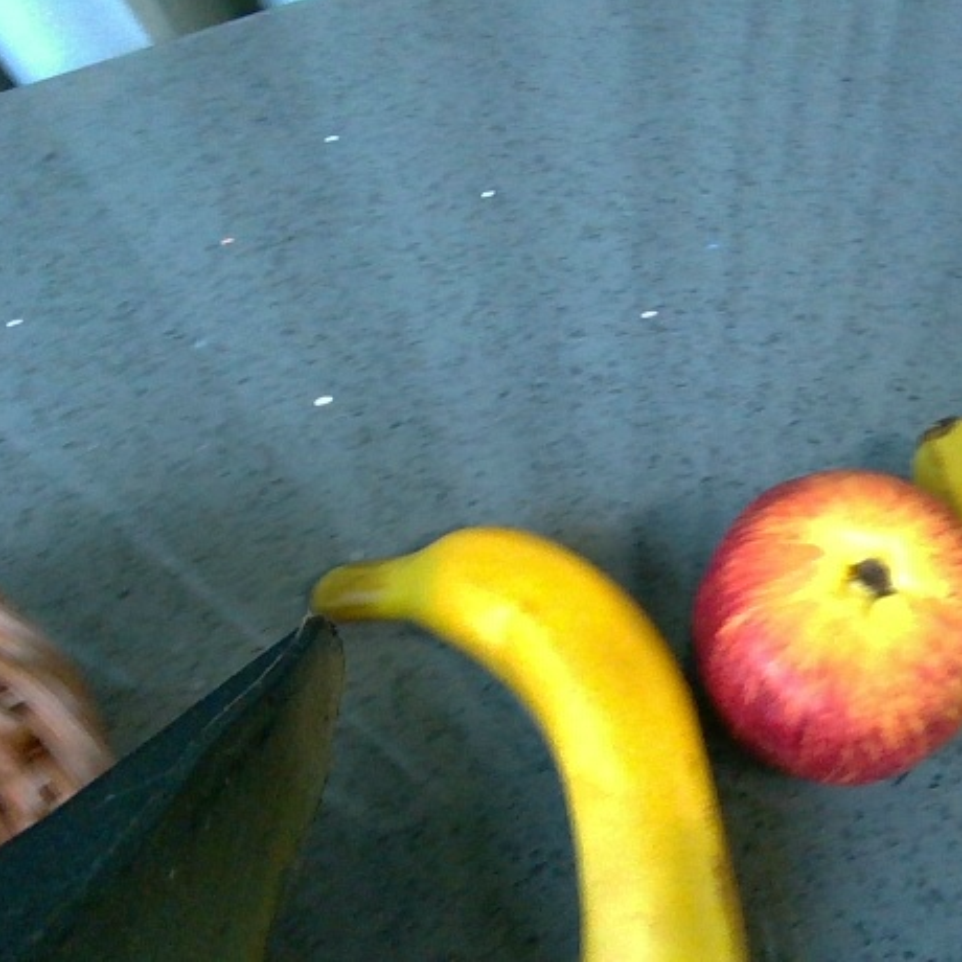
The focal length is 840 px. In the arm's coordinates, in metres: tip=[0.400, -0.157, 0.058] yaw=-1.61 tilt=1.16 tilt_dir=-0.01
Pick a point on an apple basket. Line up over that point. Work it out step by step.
Apple basket: at (15, 722)
Going straight down, the gripper lands at: (647, 830)
Error right in the image: about -0.117 m
Error up in the image: about 0.009 m
Image right, in the arm's axes = (cos(yaw), sin(yaw)) = (cos(-1.61), sin(-1.61)) = (-0.039, -0.999)
Image up, in the arm's axes = (-sin(yaw), cos(yaw)) = (0.999, -0.039)
Move = error right * image right + error up * image up = -0.117 * (-0.039, -0.999) + 0.009 * (0.999, -0.039) = (0.014, 0.117) m
Target = tip + move = (0.400, -0.157) + (0.014, 0.117) = (0.414, -0.040) m
Length of the move = sqrt(0.014^2 + 0.117^2) = 0.118 m
Lined up to begin with (within 0.02 m)? 0.118 >= 0.02, so no
